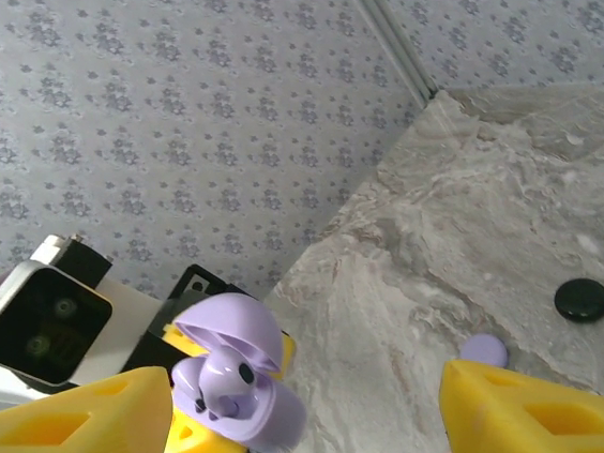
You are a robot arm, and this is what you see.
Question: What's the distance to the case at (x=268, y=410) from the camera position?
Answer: 4.5 inches.

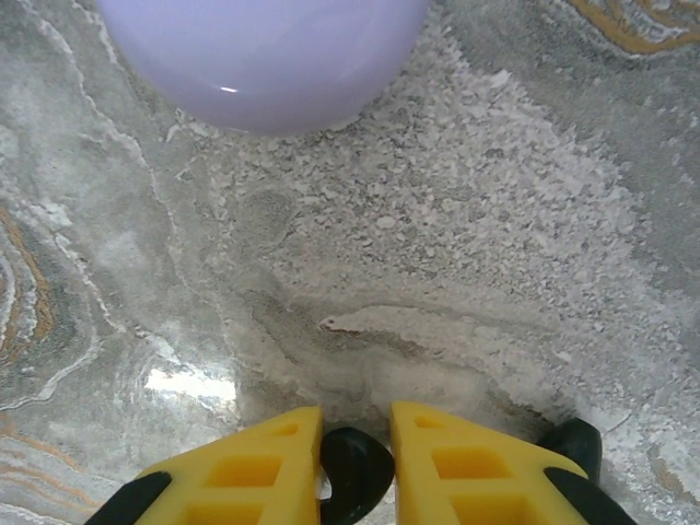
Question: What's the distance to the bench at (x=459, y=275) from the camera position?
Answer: 3.4 inches.

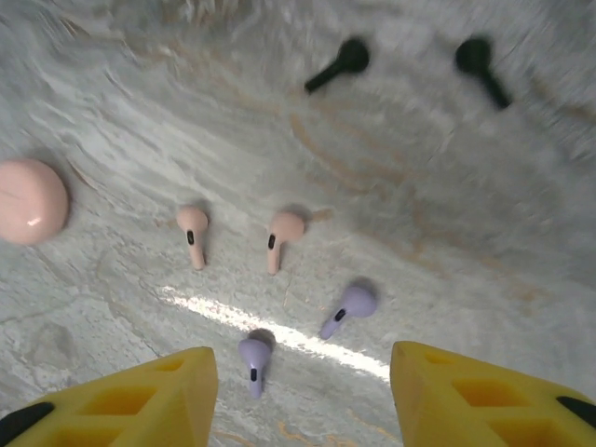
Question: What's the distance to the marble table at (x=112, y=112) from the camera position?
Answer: 7.9 inches.

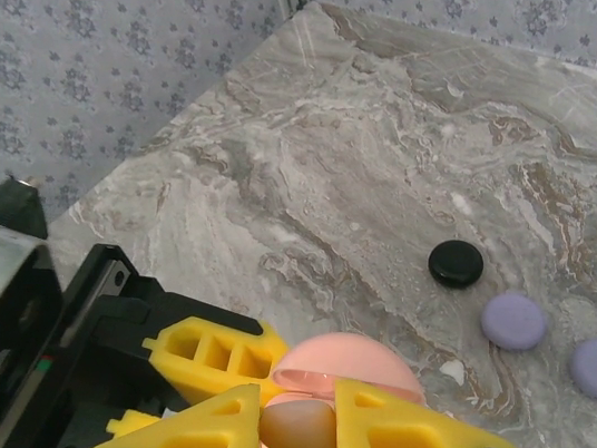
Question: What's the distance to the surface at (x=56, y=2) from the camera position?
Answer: 21.6 inches.

